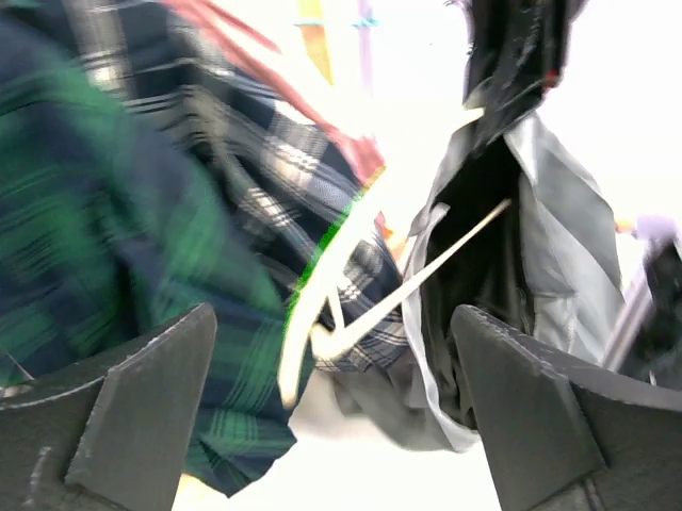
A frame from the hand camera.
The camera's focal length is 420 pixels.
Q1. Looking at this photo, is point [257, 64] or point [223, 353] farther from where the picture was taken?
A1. point [257, 64]

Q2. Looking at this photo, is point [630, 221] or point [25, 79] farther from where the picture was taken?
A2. point [630, 221]

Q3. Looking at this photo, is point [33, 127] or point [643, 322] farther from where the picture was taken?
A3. point [643, 322]

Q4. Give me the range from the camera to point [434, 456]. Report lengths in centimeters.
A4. 46.8 centimeters

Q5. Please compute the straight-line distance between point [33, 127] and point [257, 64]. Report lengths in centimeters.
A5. 16.7 centimeters

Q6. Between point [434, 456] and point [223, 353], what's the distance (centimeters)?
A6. 30.2 centimeters

